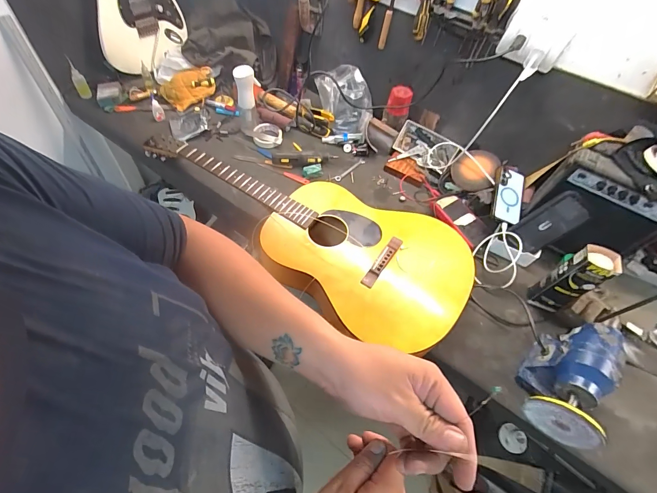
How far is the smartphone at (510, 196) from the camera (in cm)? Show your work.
Opposite edges: (512, 169), (504, 222)
Actual span across the view ≈ 14.4 cm
Span in the image = √((512 - 504)² + (222 - 169)²) = 54 px
Focal length ≈ 330 px
Depth = focal length · actual span / span in the image = 330 · 14.4 / 54 = 88.0 cm
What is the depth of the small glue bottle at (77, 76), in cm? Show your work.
Opposite edges: (67, 57), (88, 99)
Actual span across the view ≈ 15.3 cm
Span in the image = √((88 - 67)² + (99 - 57)²) = 47 px
Depth = focal length · actual span / span in the image = 330 · 15.3 / 47 = 107.4 cm
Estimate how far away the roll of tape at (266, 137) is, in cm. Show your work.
Opposite edges: (250, 135), (282, 135)
Actual span across the view ≈ 10.3 cm
Span in the image = 282 - 250 = 32 px
Depth = focal length · actual span / span in the image = 330 · 10.3 / 32 = 106.2 cm
